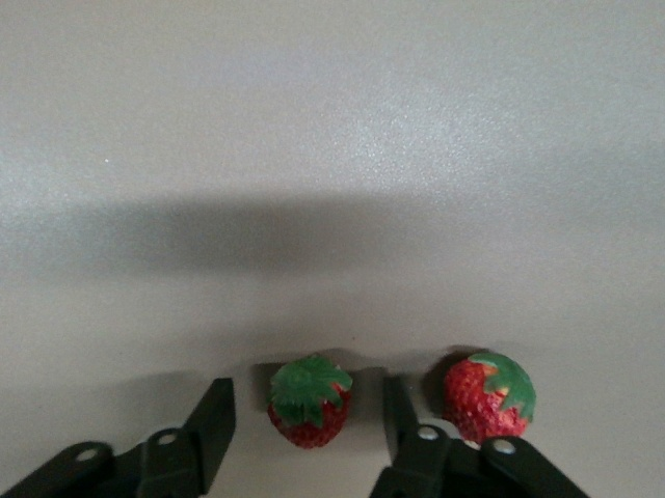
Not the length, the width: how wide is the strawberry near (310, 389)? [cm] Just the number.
2.8

